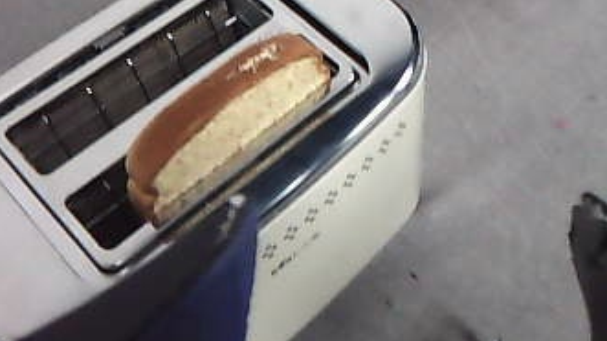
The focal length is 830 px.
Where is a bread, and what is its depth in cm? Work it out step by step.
Position in the image: (275, 77)
Edge pixels: (129, 195), (313, 46)
Span in the image = √((313 - 129)² + (195 - 46)²) = 237 px
Actual span ≈ 10.4 cm
Depth = focal length · actual span / span in the image = 830 · 10.4 / 237 = 36.4 cm
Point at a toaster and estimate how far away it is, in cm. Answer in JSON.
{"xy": [22, 220], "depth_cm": 37.8}
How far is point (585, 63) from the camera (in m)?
0.658
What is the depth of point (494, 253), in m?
0.562
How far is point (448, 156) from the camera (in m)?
0.606
